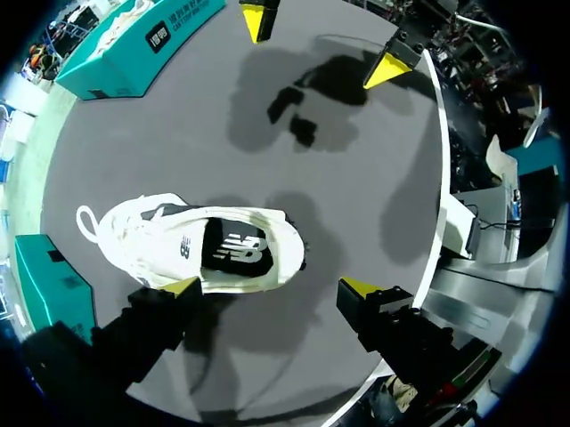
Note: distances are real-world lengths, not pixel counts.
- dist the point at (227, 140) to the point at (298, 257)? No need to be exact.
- 19cm or so.
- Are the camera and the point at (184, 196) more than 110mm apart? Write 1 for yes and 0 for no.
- 1
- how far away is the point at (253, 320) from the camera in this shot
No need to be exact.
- Maybe 24cm.
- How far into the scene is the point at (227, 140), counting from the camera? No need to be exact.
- About 25cm.
